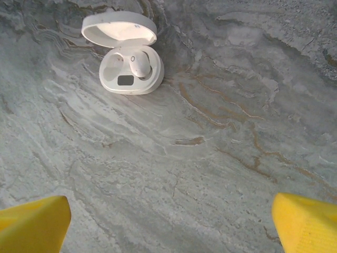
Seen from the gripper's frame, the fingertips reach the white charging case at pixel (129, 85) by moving 1 inch to the left, 1 inch up and 4 inches forward.
